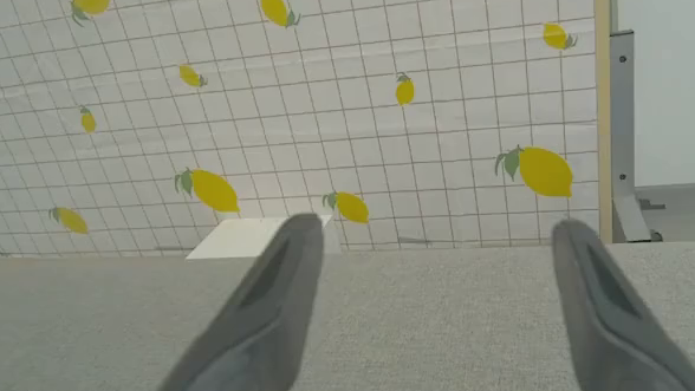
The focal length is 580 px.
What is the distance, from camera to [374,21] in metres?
0.864

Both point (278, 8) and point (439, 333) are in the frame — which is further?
point (278, 8)

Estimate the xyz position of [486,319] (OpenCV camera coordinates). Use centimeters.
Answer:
(8.5, 7.6, 34.8)

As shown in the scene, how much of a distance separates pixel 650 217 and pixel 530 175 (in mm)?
314

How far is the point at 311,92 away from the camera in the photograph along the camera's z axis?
0.948 meters

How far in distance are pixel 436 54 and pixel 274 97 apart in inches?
11.07

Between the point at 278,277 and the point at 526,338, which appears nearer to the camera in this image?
the point at 278,277

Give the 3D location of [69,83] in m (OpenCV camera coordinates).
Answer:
(-0.488, -0.200, 1.085)

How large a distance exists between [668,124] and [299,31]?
0.656 meters

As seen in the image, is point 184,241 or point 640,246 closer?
point 640,246

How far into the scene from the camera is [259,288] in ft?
0.309

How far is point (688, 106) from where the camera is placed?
943 mm

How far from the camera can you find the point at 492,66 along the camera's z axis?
836 millimetres

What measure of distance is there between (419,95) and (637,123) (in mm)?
417

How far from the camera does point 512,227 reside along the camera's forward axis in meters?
0.941

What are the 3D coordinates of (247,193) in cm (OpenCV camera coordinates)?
(-17.5, -0.4, 108.0)

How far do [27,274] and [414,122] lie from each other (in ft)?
1.838

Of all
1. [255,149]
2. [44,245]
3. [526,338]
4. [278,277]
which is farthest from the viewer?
[44,245]

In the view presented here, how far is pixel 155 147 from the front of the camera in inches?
43.07

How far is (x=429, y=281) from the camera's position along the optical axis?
40.6cm

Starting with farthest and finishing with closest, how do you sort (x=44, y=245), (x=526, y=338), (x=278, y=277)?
(x=44, y=245) > (x=526, y=338) > (x=278, y=277)

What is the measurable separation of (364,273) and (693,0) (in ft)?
2.595

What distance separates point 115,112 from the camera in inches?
42.72
